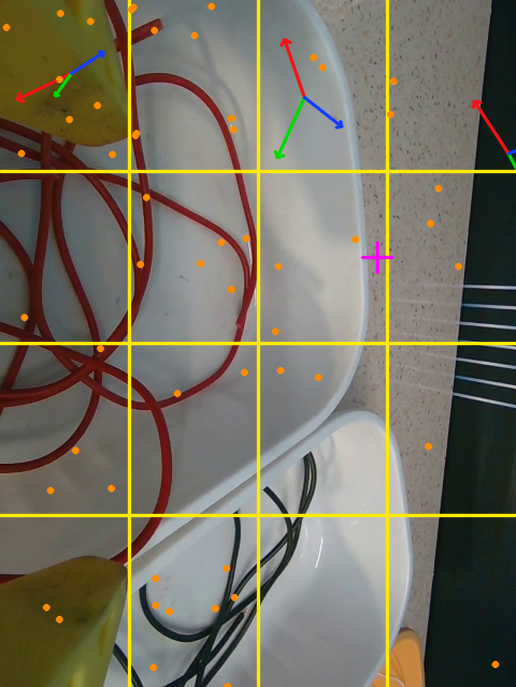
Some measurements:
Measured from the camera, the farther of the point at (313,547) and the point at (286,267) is the point at (313,547).
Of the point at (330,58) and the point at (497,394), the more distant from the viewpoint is the point at (497,394).
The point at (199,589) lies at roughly 22.0 cm from the camera.
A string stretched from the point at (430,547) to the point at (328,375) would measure 35.7 cm.
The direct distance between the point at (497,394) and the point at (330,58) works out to 35.7 cm.
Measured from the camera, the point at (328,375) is 18.5 cm away.
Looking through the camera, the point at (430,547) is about 43.8 cm away.
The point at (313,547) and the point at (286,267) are 18.8 cm apart.
